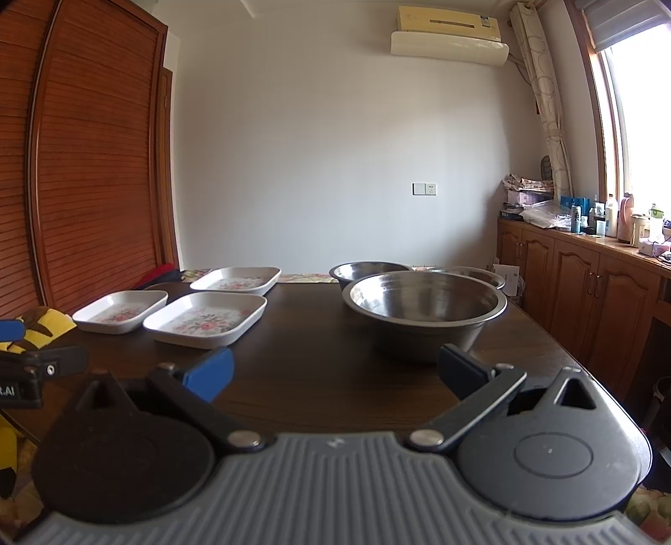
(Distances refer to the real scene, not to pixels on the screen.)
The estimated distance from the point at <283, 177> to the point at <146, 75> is 135 centimeters.
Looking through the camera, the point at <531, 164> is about 205 centimeters away.
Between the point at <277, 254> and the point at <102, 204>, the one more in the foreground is the point at <102, 204>.
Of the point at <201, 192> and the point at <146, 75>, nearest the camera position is the point at <146, 75>.
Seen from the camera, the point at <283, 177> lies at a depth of 224 centimeters.
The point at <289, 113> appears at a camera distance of 211 centimeters.
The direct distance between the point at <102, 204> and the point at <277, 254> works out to 157 centimeters.
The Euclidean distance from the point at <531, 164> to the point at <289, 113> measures 197 centimeters.
